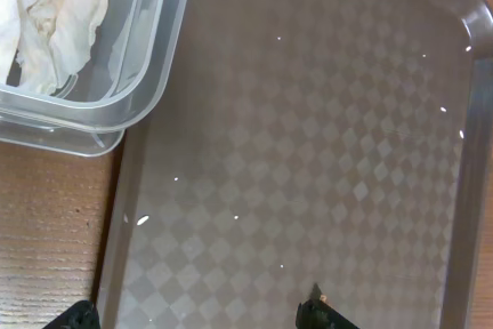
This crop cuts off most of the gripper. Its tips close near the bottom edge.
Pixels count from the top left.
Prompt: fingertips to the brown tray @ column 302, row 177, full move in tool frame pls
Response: Right: 72 millimeters, down: 31 millimeters and forward: 155 millimeters.

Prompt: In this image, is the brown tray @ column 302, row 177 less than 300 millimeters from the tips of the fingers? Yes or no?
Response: Yes.

